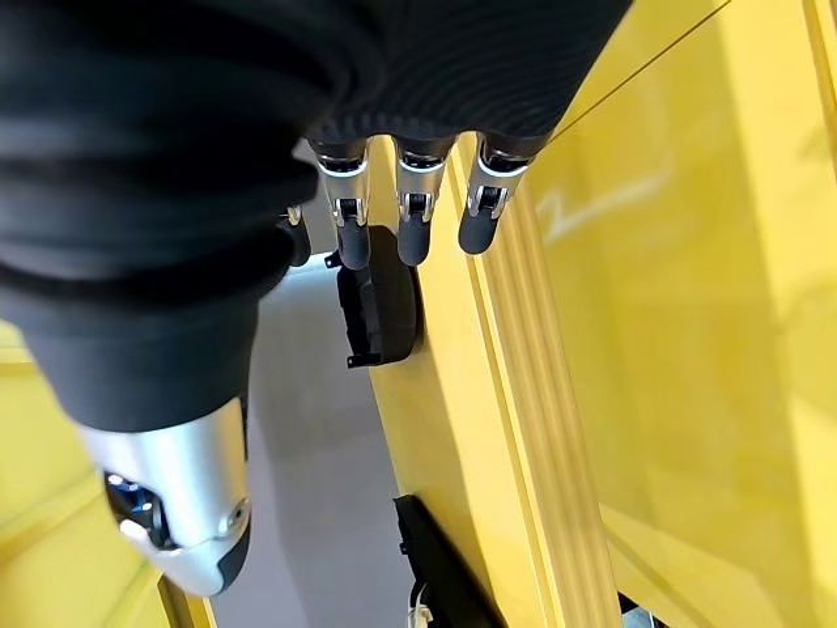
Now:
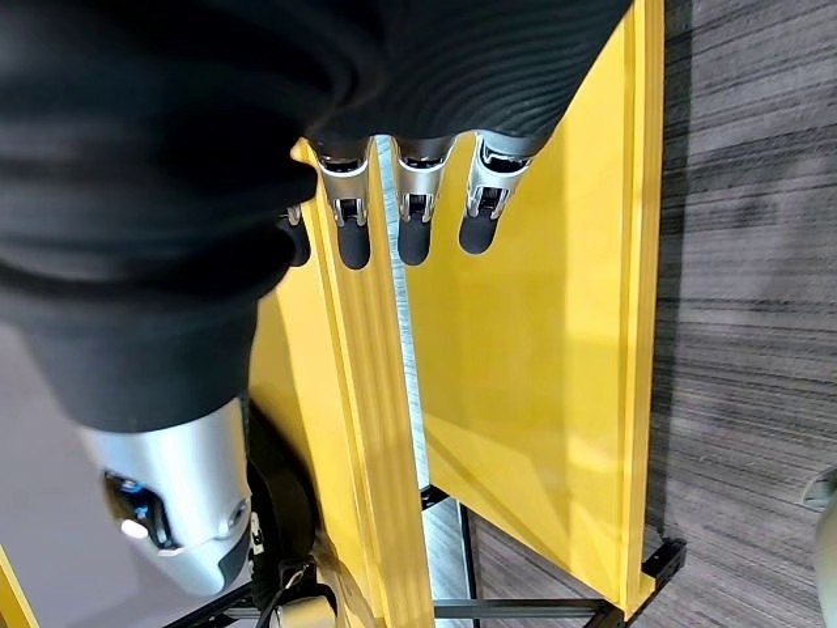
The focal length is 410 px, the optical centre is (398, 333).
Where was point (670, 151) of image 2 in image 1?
out of view
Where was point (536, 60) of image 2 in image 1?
on the gripper
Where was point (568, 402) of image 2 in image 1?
[803, 507]
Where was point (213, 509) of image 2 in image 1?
on the gripper
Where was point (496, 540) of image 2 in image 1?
out of view
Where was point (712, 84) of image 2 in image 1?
out of view
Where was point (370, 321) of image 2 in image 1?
[556, 448]
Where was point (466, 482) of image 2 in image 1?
[659, 590]
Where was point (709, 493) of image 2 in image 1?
out of view
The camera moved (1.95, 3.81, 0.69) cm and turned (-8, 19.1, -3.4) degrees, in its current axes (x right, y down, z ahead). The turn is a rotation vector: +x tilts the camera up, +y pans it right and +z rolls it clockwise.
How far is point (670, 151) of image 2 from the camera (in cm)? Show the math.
In image 1: out of view, so can't triangulate
Estimated depth ~ 49.5 cm
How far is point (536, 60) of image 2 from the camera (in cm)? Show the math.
In image 1: it moves with the camera, so can't triangulate
Estimated depth ~ 7.2 cm
